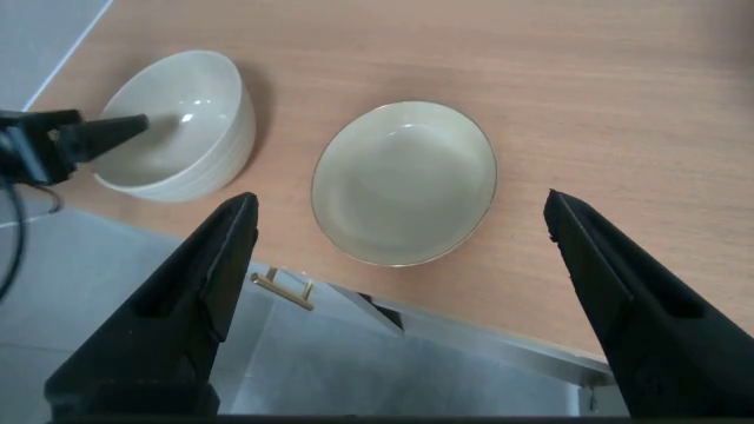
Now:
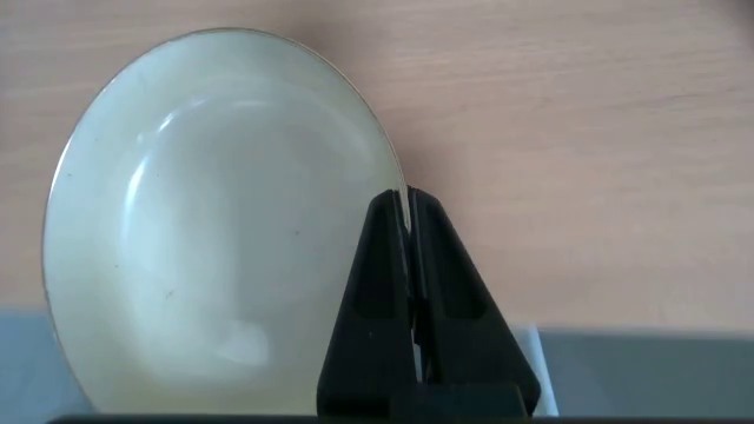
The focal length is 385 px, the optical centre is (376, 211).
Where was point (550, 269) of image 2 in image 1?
hidden
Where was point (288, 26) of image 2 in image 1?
[435, 98]
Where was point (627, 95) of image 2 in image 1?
[689, 198]
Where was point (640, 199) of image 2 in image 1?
[686, 275]
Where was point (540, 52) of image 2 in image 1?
[624, 153]
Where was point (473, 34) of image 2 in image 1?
[573, 130]
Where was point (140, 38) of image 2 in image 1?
[329, 85]
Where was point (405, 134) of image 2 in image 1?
[507, 189]
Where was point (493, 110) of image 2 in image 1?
[578, 186]
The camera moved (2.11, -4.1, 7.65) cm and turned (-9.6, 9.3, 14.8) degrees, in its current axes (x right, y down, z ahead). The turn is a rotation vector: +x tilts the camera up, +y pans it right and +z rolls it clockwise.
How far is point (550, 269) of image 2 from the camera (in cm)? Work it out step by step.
Same point in image 1: hidden, so can't triangulate
Depth ≈ 18.1 cm
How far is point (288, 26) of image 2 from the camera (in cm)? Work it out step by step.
Same point in image 1: (435, 98)
Lens distortion: small
Corrected for the turn = (435, 98) rotated by (9.6, -9.3, -14.8) degrees = (333, 21)
Parallax in x = 333 - 288 = 45 px
Pixels from centre = 333 - 376 = -43 px
Depth = (focal length * move right - pixels from centre * move ahead) / parallax = (385 * 2.11 - (-43) * 7.65) / 45 = (812.35 - (-328.95)) / 45 = 1141.3 / 45 = 25.4 cm
